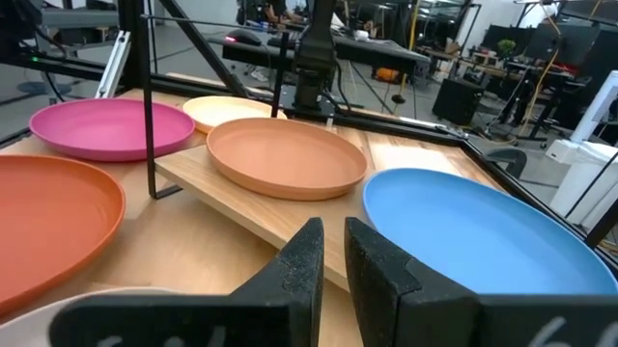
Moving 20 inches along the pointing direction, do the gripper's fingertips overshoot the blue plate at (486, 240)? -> yes
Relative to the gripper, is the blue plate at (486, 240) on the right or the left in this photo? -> right
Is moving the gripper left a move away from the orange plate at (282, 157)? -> no
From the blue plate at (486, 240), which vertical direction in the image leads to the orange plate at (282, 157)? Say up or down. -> up
